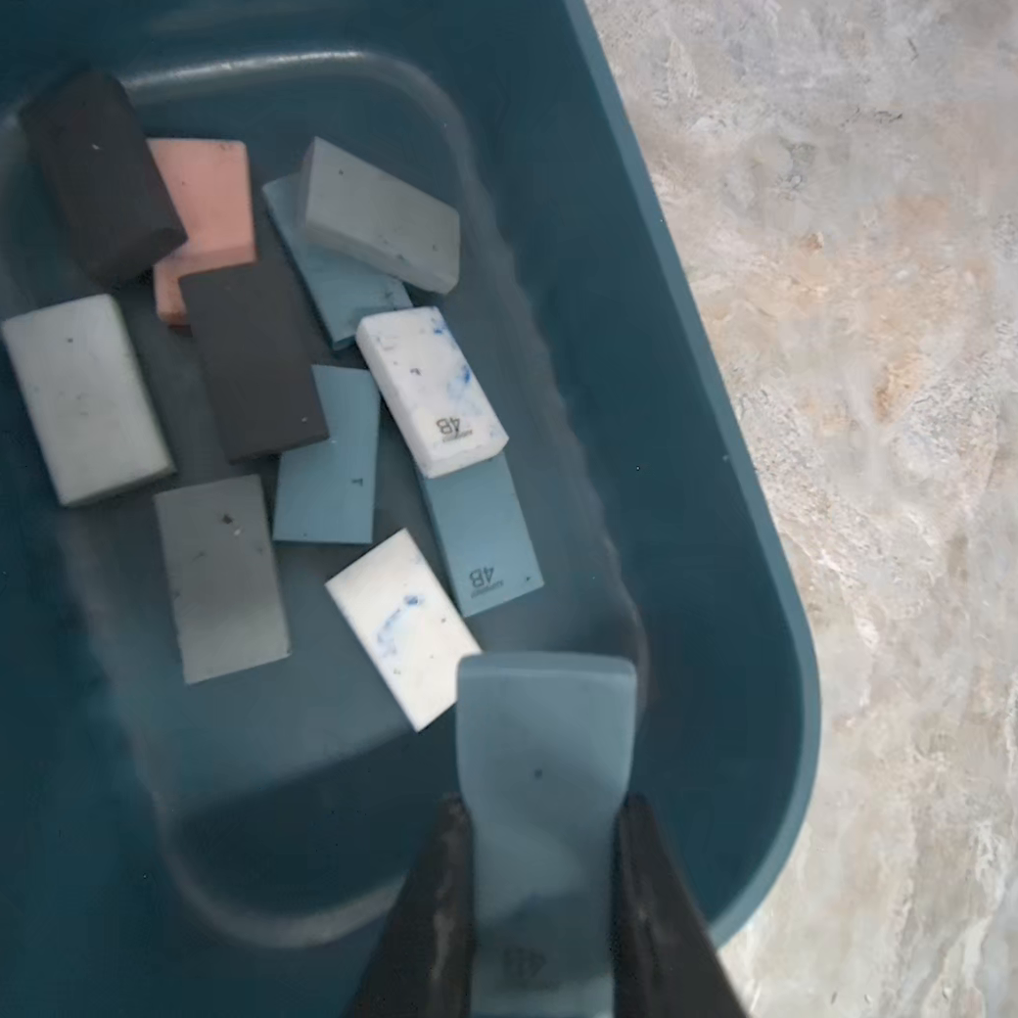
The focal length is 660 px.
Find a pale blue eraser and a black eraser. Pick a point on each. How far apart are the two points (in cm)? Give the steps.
Pale blue eraser: pixel (476, 514), depth ~ 18.3 cm
Black eraser: pixel (84, 134), depth ~ 16.2 cm
Gap in the image plane ~ 13.0 cm
Depth gap = 18.3 - 16.2 = 2.1 cm
Total distance = sqrt(gap in the image plane**2 + depth gap**2) = sqrt(13.0**2 + 2.1**2) = 13.2 cm
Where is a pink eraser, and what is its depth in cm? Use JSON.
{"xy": [202, 166], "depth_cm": 17.3}
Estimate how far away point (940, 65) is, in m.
0.282
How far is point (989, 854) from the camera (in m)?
0.236
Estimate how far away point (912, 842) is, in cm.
22.8
